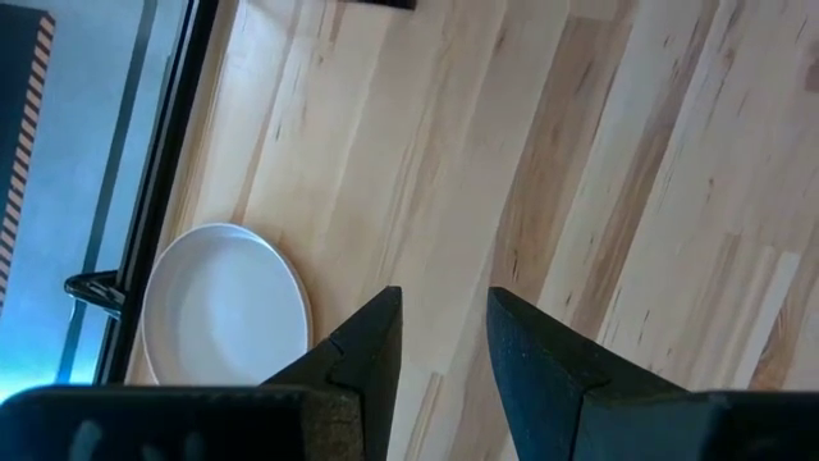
gripper advance to level with the white plate at (x=224, y=307)	242 mm.
L/R offset from the gripper to the white plate at (x=224, y=307)	Left 186 mm.
wrist image vertical delta from the gripper's centerline to the white plate at (x=224, y=307)	Down 141 mm.
